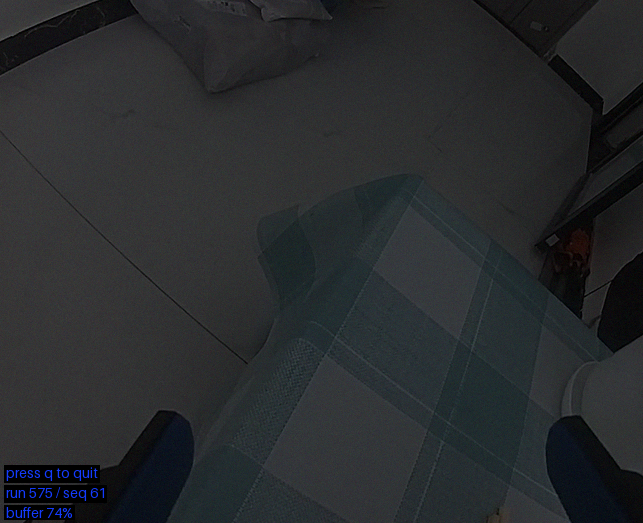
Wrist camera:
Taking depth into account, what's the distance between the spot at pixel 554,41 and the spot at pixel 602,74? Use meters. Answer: 0.30 m.
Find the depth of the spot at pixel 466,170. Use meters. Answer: 1.19 m.
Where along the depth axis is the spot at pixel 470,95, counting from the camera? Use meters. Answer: 1.44 m.
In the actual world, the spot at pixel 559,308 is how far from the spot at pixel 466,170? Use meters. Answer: 0.88 m.
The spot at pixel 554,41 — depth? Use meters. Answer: 2.05 m.
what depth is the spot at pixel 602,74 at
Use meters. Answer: 2.00 m.
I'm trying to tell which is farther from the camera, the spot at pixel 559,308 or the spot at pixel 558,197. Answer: The spot at pixel 558,197.
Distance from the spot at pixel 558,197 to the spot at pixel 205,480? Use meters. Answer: 1.45 m.
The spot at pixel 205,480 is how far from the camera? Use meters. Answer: 0.19 m.
